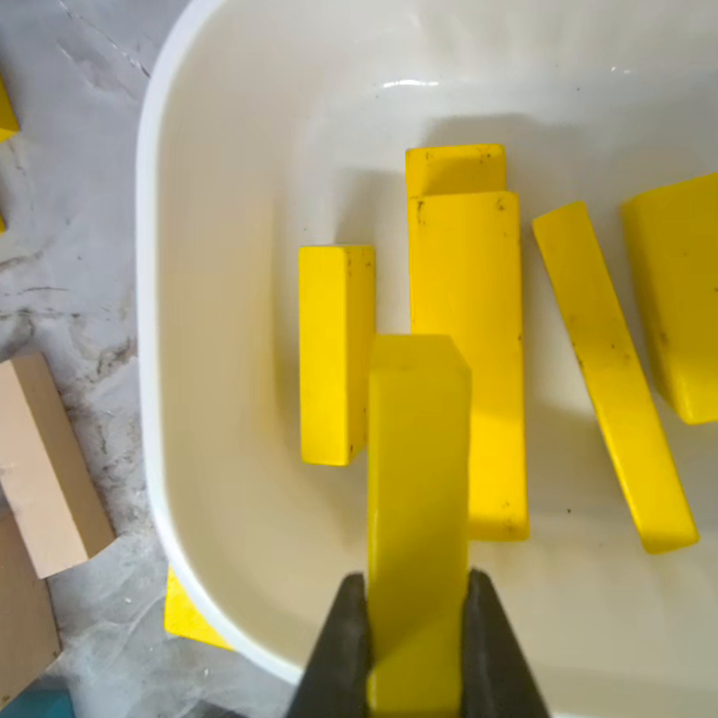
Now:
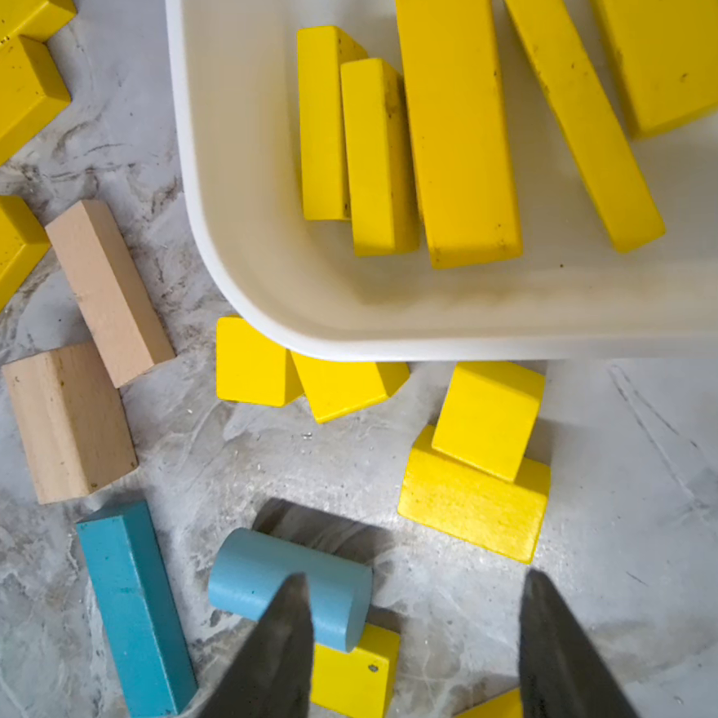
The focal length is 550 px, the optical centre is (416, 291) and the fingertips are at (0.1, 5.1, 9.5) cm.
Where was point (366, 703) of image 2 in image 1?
out of view
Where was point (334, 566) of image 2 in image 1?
out of view
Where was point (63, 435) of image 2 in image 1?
out of view
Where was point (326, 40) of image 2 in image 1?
[333, 262]
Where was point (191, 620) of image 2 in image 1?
out of view
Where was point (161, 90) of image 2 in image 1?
[119, 240]
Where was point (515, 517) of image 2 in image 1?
out of view
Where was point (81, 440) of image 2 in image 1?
out of view
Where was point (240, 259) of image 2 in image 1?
[199, 519]
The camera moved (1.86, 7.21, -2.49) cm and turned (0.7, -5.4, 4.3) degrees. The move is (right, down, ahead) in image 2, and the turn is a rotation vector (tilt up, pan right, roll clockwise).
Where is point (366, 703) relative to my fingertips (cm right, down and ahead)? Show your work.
In image 1: out of view, so can't triangulate
Depth: about 22.0 cm
Right of the camera: about -2.0 cm
Down from the camera: about 15.4 cm
Offset = (right, down, depth) - fingertips = (-2.0, 15.4, 22.0) - (0.1, 5.1, 9.5) = (-2.1, 10.3, 12.5) cm
Would closing now pinch that exact spot? no
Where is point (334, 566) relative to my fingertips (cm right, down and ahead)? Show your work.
In image 1: out of view, so can't triangulate
Depth: about 21.7 cm
Right of the camera: about -3.3 cm
Down from the camera: about 10.2 cm
Offset = (right, down, depth) - fingertips = (-3.3, 10.2, 21.7) - (0.1, 5.1, 9.5) = (-3.4, 5.1, 12.2) cm
Would closing now pinch that exact spot? no
